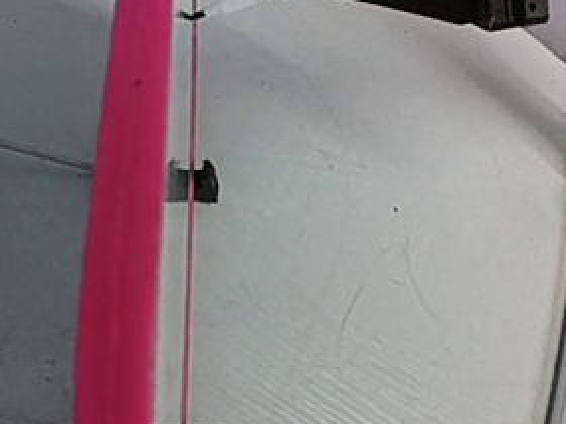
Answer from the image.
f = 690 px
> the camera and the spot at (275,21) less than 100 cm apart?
yes
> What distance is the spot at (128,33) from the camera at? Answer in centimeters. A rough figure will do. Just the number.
7
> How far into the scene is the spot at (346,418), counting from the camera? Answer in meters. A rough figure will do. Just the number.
0.38
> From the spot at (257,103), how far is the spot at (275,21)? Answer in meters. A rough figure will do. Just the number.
0.10
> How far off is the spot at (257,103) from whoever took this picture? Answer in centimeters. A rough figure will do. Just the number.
47
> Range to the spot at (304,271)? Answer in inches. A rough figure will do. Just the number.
16
